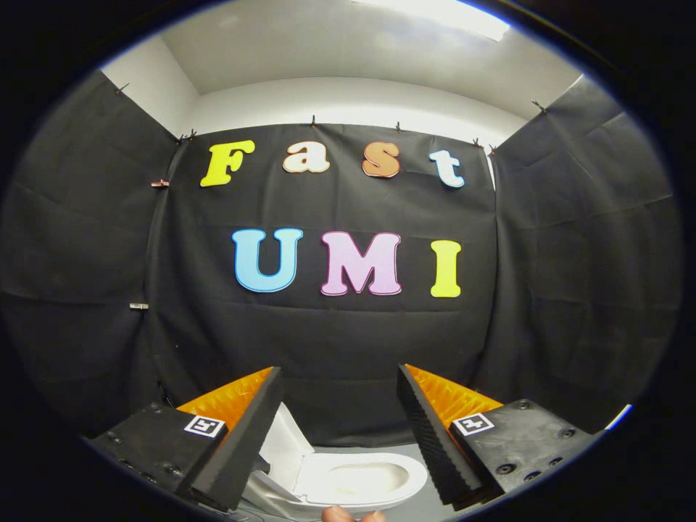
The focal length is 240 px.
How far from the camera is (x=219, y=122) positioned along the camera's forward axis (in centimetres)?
120.6

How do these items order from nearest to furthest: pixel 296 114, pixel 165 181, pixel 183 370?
pixel 183 370
pixel 165 181
pixel 296 114

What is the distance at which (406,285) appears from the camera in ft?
3.507

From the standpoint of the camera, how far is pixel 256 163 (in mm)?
1154

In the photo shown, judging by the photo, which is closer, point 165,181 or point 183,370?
point 183,370

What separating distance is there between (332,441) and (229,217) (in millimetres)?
1461

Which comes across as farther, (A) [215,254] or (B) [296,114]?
(B) [296,114]

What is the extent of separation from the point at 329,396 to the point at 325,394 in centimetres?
2.6

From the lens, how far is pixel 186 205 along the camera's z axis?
3.417 feet

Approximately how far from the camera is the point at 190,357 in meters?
0.896

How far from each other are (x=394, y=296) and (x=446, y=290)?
0.282m

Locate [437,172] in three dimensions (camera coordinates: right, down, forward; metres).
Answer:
(0.518, -0.588, 1.223)

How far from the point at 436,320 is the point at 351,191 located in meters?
0.842

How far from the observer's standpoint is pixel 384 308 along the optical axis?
40.67 inches

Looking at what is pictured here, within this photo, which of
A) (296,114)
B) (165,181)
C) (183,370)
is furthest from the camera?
(296,114)

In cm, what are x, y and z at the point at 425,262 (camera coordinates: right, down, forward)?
(37.7, 0.8, 110.6)

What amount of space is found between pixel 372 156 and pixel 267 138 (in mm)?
646

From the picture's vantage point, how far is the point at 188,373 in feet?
2.886

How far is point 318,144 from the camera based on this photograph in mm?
1224

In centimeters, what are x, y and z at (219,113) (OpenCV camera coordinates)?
(-93.1, -126.7, 122.1)

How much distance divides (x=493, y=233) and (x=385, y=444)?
1.527m

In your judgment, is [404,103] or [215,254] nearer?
[215,254]

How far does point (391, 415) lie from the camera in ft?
3.151
